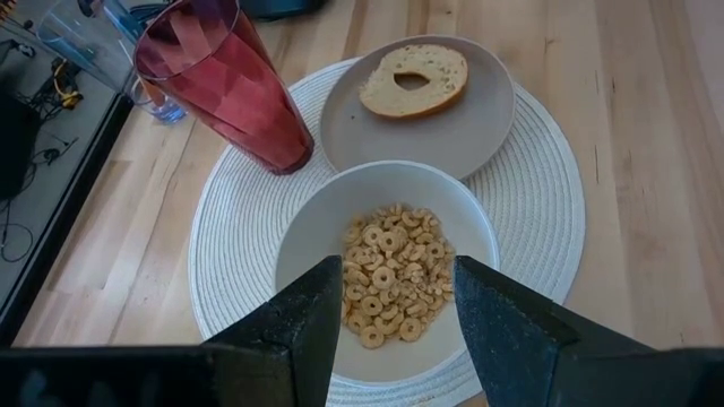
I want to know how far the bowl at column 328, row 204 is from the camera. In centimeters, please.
28.2

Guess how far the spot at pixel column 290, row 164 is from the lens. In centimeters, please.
37.2

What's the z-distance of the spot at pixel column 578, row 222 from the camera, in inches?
10.9

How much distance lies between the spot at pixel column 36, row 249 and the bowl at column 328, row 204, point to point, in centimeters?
39.6

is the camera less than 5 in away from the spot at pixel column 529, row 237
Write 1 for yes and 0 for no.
0

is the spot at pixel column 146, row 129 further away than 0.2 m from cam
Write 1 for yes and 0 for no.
1

